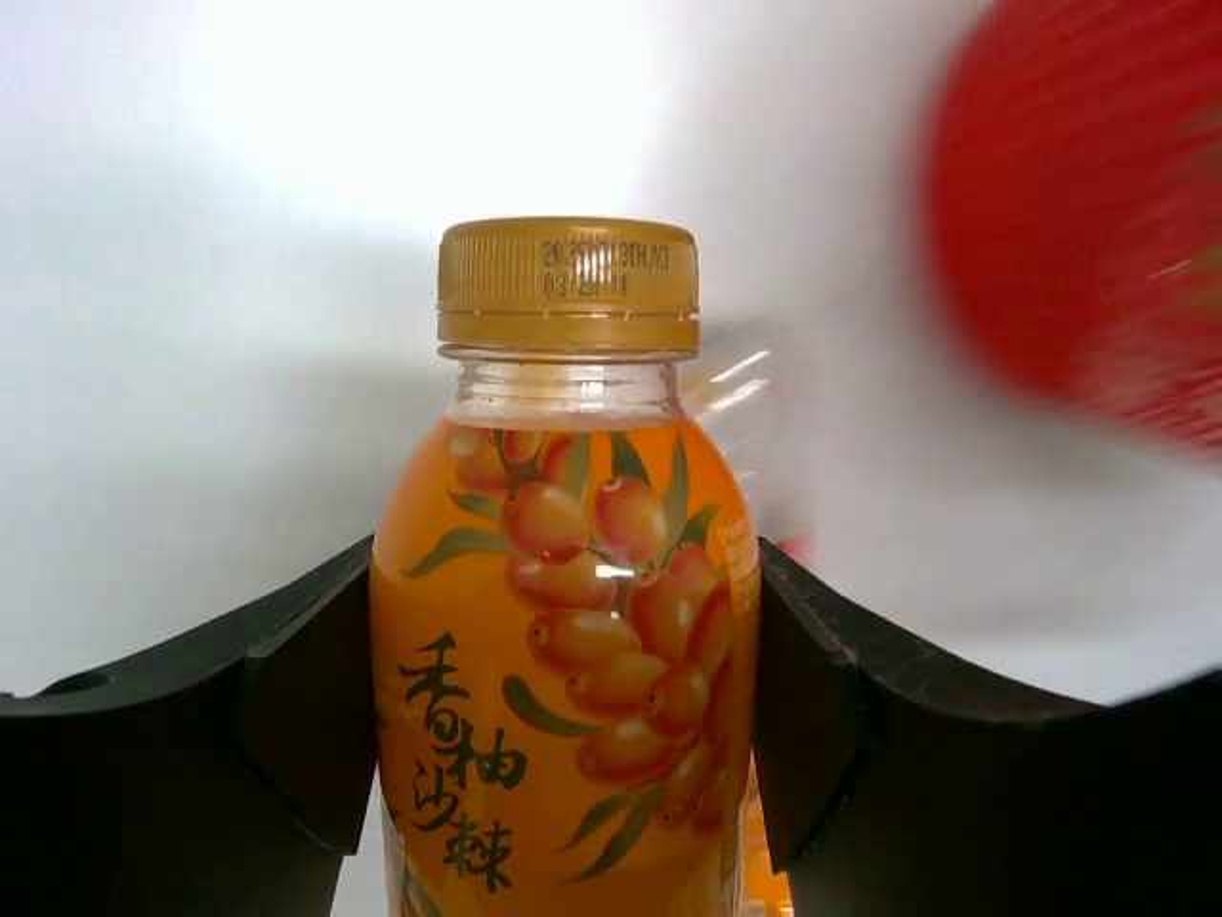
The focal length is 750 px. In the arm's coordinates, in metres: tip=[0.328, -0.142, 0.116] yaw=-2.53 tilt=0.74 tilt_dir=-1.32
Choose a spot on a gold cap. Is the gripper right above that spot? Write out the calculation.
Gold cap: pixel (562, 287)
Spot straight below the gripper: (569, 550)
Error right in the image ≈ -0.012 m
Error up in the image ≈ 0.049 m
Image right, in the arm's axes = (cos(yaw), sin(yaw)) = (cos(-2.53), sin(-2.53)) = (-0.819, -0.574)
Image up, in the arm's axes = (-sin(yaw), cos(yaw)) = (0.574, -0.819)
Move = error right × image right + error up × image up = -0.012 × (-0.819, -0.574) + 0.049 × (0.574, -0.819) = (0.038, -0.033) m
Goal = tip + move = (0.328, -0.142) + (0.038, -0.033) = (0.366, -0.175) m
Length of the move = √(0.038² + (-0.033)²) = 0.050 m
Lined up (within 0.02 m)? 0.050 ≥ 0.02, so no
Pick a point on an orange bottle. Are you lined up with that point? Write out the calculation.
Orange bottle: pixel (566, 577)
Spot straight below the gripper: (569, 550)
Error right in the image ≈ -0.015 m
Error up in the image ≈ 0.014 m (measured parallel to the ground, though from here the point appears below the landing spot)
Image right, in the arm's axes = (cos(yaw), sin(yaw)) = (cos(-2.53), sin(-2.53)) = (-0.819, -0.574)
Image up, in the arm's axes = (-sin(yaw), cos(yaw)) = (0.574, -0.819)
Move = error right × image right + error up × image up = -0.015 × (-0.819, -0.574) + 0.014 × (0.574, -0.819) = (0.020, -0.003) m
Goal = tip + move = (0.328, -0.142) + (0.020, -0.003) = (0.348, -0.145) m
Length of the move = √(0.020² + (-0.003)²) = 0.02022 m
Lined up (within 0.02 m)? 0.02022 ≥ 0.02, so no
